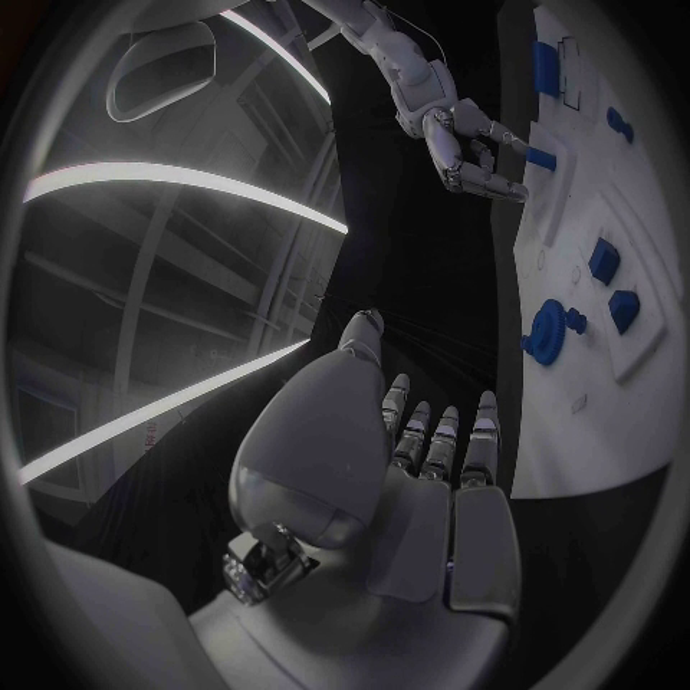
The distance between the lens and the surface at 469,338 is 1.113 m.
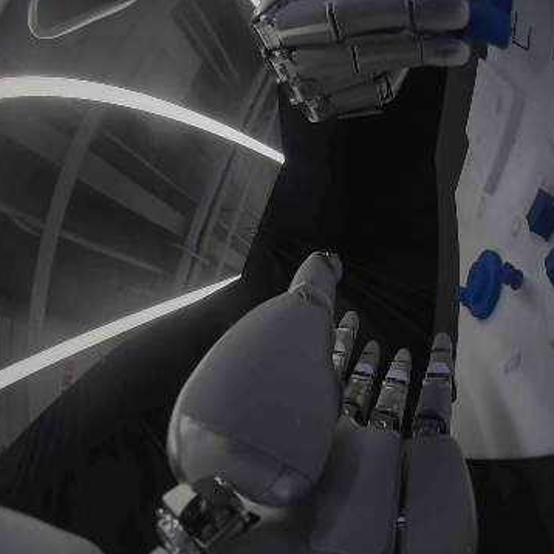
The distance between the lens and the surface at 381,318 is 0.993 m.
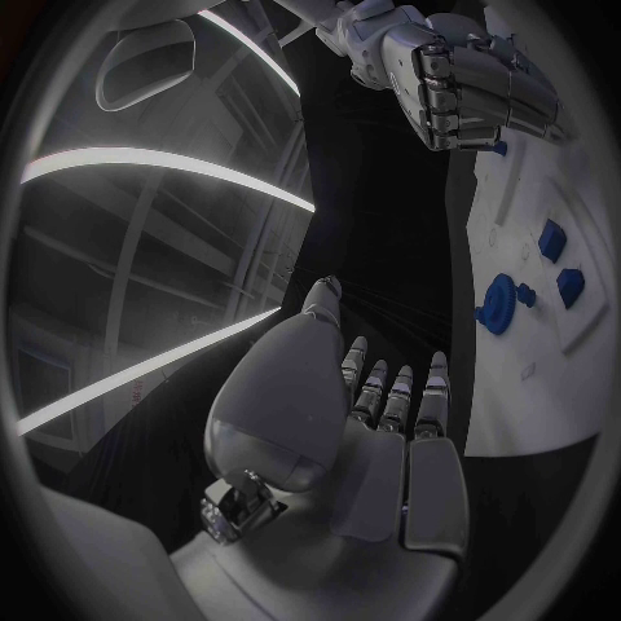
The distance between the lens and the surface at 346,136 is 0.976 m.
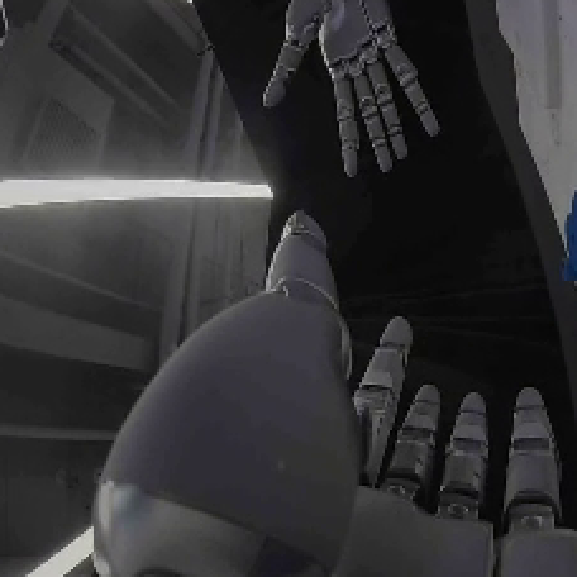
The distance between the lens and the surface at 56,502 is 1.733 m.
